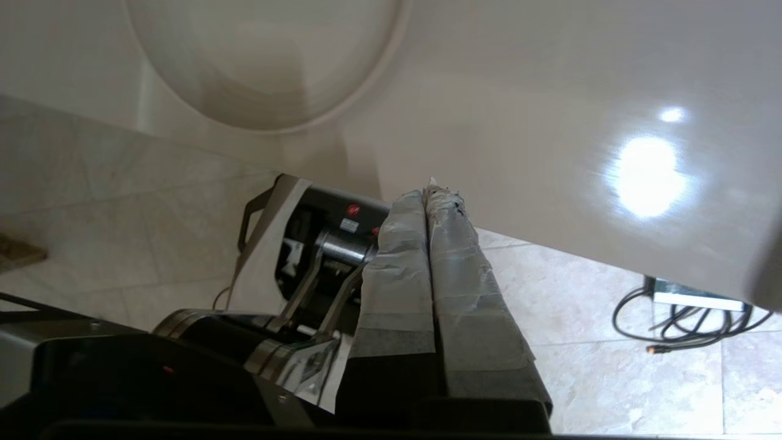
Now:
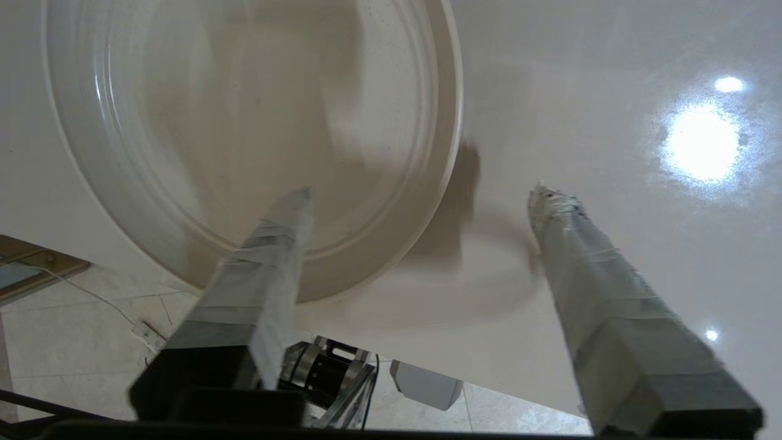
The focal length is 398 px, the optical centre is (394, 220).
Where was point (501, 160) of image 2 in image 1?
[443, 24]
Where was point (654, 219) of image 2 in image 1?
[540, 63]
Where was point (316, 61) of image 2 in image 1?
out of view
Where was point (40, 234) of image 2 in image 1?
[80, 97]
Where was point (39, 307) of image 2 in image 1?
out of view
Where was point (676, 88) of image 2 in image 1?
out of view
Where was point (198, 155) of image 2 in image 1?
[226, 24]
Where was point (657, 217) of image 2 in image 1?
[542, 62]
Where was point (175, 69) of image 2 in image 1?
out of view
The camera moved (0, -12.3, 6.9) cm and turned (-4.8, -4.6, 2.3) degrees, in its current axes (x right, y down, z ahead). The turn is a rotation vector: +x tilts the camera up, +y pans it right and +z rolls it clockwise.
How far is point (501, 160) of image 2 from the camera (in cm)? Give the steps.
Match in image 1: (443, 24)
Lens distortion: small
Corrected for the turn = (443, 24) rotated by (4.8, 4.6, -2.3) degrees = (470, -25)
Parallax in y = -25 − 160 = -185 px
Pixels from centre = -25 − 220 = -245 px
Depth = (focal length × move down − pixels from centre × move ahead) ÷ parallax = (398 × (-12.3) − (-245) × 6.9) ÷ (-185) = (-4895.4 − (-1690.5)) ÷ (-185) = -3204.9 ÷ (-185) = 17.3 cm
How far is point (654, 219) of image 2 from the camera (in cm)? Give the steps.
Match in image 1: (540, 63)
Lens distortion: small
Corrected for the turn = (540, 63) rotated by (4.8, 4.6, -2.3) degrees = (576, 10)
Parallax in y = 10 − 219 = -209 px
Pixels from centre = 10 − 220 = -210 px
Depth = (focal length × move down − pixels from centre × move ahead) ÷ parallax = (398 × (-12.3) − (-210) × 6.9) ÷ (-209) = (-4895.4 − (-1449)) ÷ (-209) = -3446.4 ÷ (-209) = 16.5 cm
